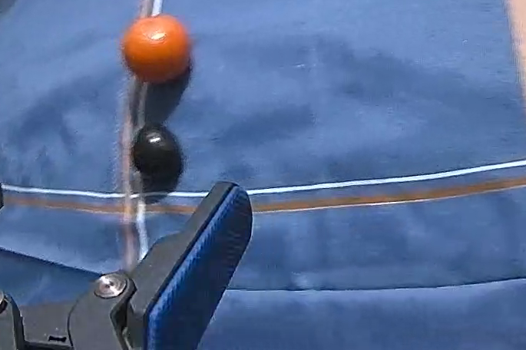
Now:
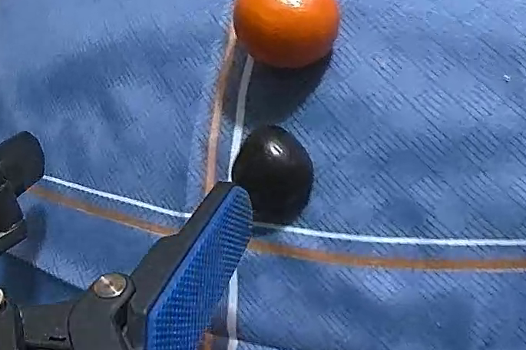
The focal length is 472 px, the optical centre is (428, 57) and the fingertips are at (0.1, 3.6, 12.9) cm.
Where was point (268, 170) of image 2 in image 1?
[151, 155]
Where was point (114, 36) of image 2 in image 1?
[63, 83]
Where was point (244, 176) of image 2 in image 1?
[137, 162]
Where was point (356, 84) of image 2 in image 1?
[205, 87]
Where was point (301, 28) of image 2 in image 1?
[161, 55]
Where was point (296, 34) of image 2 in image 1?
[158, 59]
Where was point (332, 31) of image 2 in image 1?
[185, 53]
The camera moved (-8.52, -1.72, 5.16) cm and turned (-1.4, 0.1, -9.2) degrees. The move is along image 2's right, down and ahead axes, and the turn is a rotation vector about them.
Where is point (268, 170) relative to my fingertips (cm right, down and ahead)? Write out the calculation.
Match in image 1: (151, 155)
Lens distortion: too large to triangulate
Estimated depth ≈ 13.8 cm
Right of the camera ≈ -5.0 cm
Down from the camera ≈ 3.5 cm
Offset = (right, down, depth) - fingertips = (-5.0, 3.5, 13.8) - (0.1, 3.6, 12.9) = (-5.1, -0.1, 0.9) cm
Between the fingers? no
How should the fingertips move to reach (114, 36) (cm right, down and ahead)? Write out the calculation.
Match in image 1: (63, 83)
Lens distortion: too large to triangulate
Estimated depth ≈ 17.5 cm
Right of the camera ≈ -13.9 cm
Down from the camera ≈ -0.9 cm
Offset = (right, down, depth) - fingertips = (-13.9, -0.9, 17.5) - (0.1, 3.6, 12.9) = (-14.0, -4.5, 4.6) cm
Between the fingers? no
